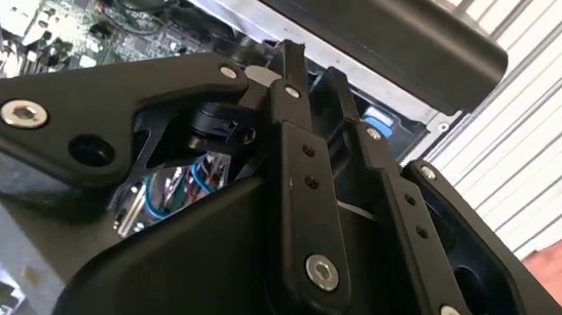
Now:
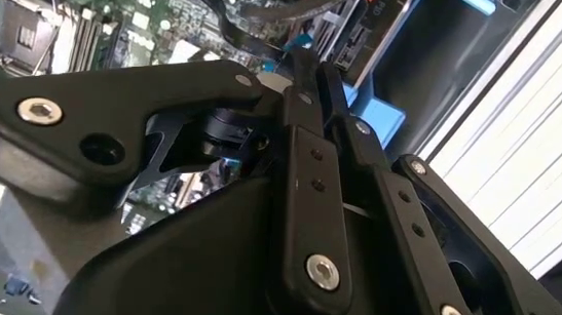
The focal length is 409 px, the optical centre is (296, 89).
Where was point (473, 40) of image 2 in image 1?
hidden
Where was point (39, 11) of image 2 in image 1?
out of view
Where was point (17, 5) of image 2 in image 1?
out of view
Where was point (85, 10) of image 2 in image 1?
[30, 52]
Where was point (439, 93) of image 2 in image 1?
hidden
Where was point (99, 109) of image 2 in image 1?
on the gripper
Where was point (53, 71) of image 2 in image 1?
out of view
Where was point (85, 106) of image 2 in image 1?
on the gripper
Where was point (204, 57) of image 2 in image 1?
hidden
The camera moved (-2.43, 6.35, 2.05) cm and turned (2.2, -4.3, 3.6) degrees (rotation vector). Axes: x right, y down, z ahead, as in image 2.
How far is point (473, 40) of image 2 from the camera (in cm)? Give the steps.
Same point in image 1: hidden, so can't triangulate
Estimated depth ~ 22.6 cm
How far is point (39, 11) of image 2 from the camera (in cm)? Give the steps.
Same point in image 1: out of view, so can't triangulate
Estimated depth ~ 36.5 cm
